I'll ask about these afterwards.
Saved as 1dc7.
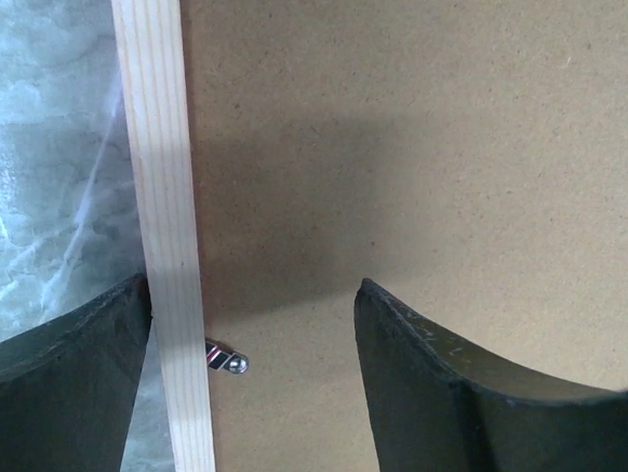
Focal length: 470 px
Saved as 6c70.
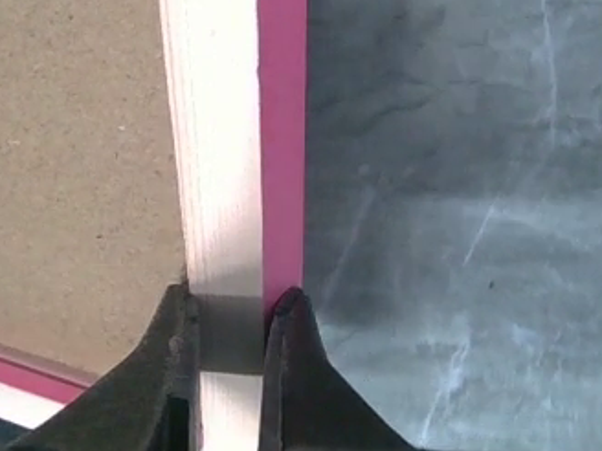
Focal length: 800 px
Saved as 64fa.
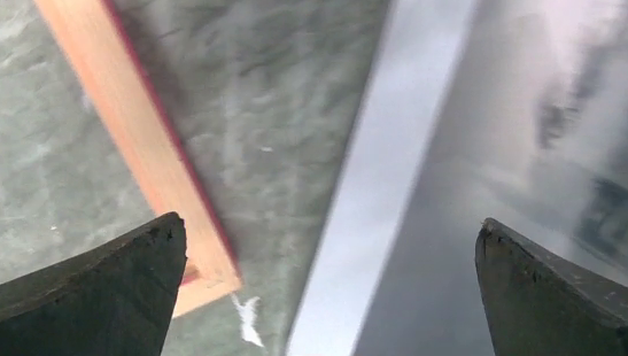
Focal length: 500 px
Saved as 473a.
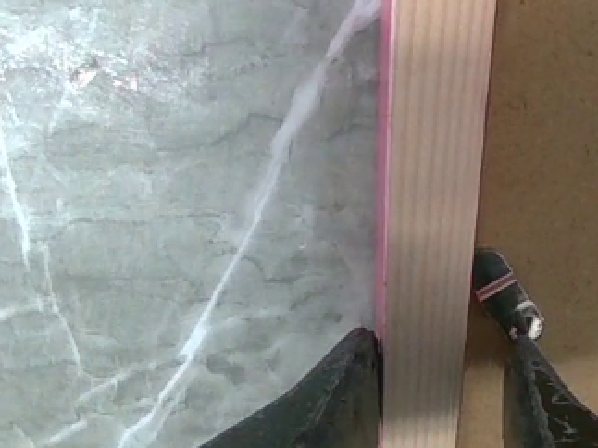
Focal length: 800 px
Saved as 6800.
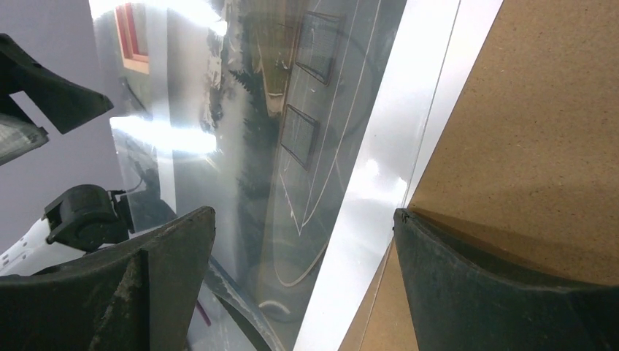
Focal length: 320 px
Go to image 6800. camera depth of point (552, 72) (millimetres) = 92
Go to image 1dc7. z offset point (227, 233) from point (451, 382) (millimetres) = 74
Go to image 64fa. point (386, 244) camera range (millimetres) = 250
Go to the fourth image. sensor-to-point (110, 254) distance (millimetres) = 151
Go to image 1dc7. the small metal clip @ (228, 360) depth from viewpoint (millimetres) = 167
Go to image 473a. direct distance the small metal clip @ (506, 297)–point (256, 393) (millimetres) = 57
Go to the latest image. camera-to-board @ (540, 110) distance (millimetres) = 96
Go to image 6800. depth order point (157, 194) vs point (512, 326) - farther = point (157, 194)
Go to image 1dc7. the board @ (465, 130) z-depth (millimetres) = 164
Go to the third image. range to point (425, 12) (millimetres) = 208
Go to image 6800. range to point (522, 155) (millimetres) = 103
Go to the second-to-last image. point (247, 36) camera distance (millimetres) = 130
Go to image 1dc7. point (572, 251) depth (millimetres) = 210
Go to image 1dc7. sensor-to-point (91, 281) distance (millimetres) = 141
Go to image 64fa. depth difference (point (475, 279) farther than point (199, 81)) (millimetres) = 75
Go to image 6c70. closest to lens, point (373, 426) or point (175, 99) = point (373, 426)
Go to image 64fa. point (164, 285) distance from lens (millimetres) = 136
